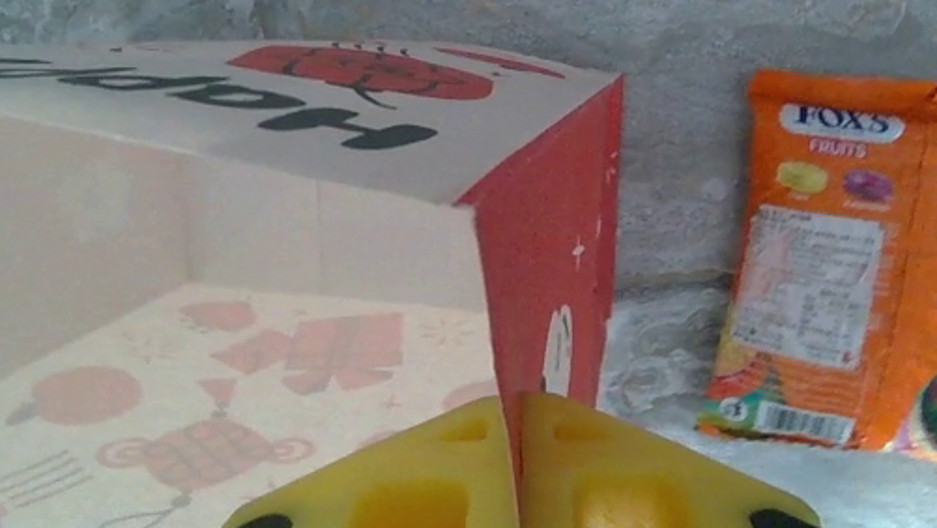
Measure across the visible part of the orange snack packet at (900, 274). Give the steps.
Physical size ≈ 14.5 cm
Edge pixels: (873, 448), (930, 84)
Apparent size = √((930 − 873)² + (448 − 84)²) = 368 px
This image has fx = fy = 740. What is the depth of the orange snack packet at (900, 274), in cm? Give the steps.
Depth = focal length × physical size ÷ apparent size = 740 × 14.5 ÷ 368 = 29.2 cm
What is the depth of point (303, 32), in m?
0.34
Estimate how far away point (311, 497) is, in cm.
6.6
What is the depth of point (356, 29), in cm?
33.2
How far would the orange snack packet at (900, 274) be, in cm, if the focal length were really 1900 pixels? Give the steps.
Depth = focal length × physical size ÷ apparent size = 1900 × 14.5 ÷ 368 = 74.9 cm
